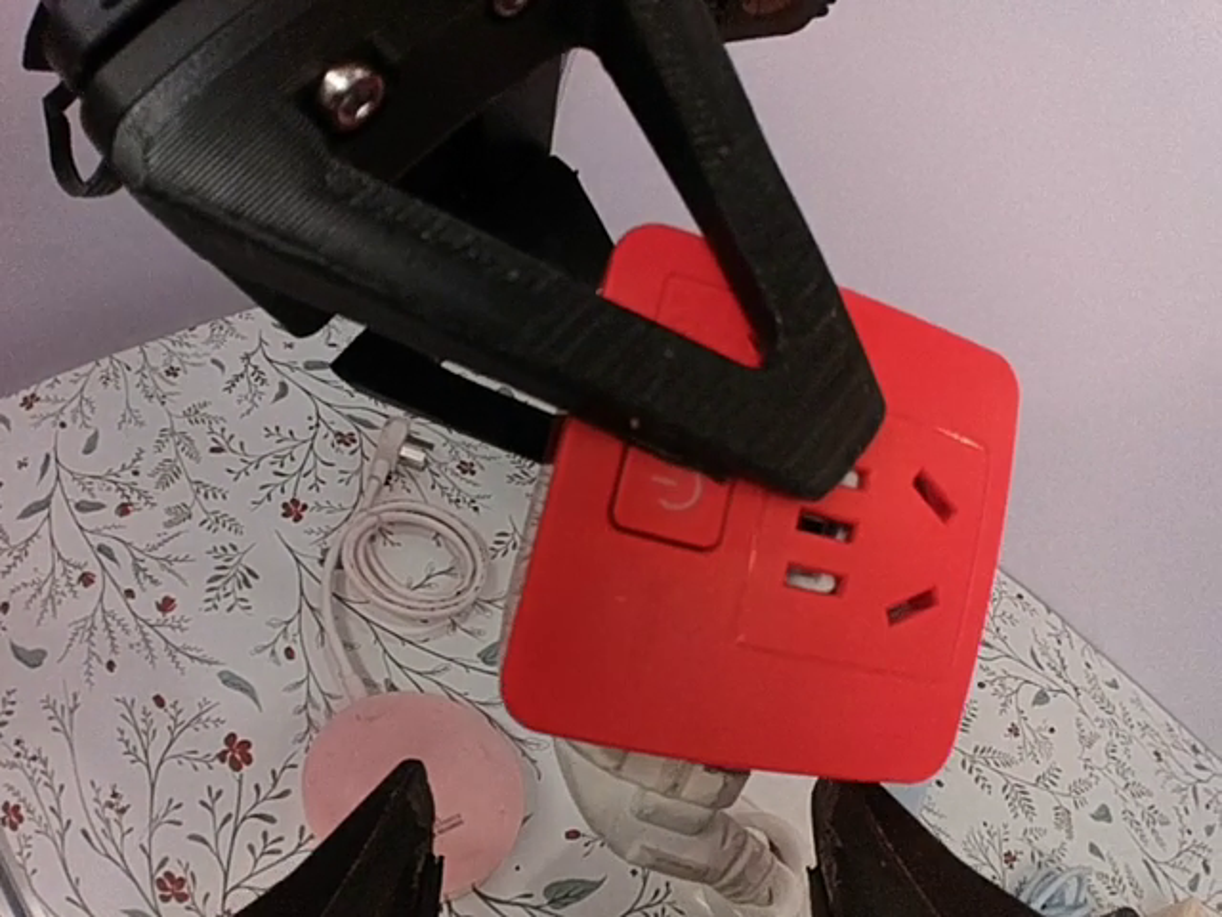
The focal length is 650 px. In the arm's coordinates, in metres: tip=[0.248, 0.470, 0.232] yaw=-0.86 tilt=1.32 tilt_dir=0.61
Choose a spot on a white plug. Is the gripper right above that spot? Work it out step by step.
White plug: pixel (673, 805)
Going straight down, the gripper lands at: (621, 791)
Gap right in the image ≈ 0.005 m
Gap up in the image ≈ -0.005 m
Image right, in the arm's axes = (cos(yaw), sin(yaw)) = (cos(-0.86), sin(-0.86)) = (0.652, -0.758)
Image up, in the arm's axes = (-sin(yaw), cos(yaw)) = (0.758, 0.652)
Move = gap right * image right + gap up * image up = 0.005 * (0.652, -0.758) + (-0.005) * (0.758, 0.652) = (-0.001, -0.007) m
New position = tip + move = (0.248, 0.470) + (-0.001, -0.007) = (0.247, 0.463) m
Length of the move = sqrt((-0.001)^2 + (-0.007)^2) = 0.007 m
Lined up (within 0.02 m)? 0.007 < 0.02, so yes
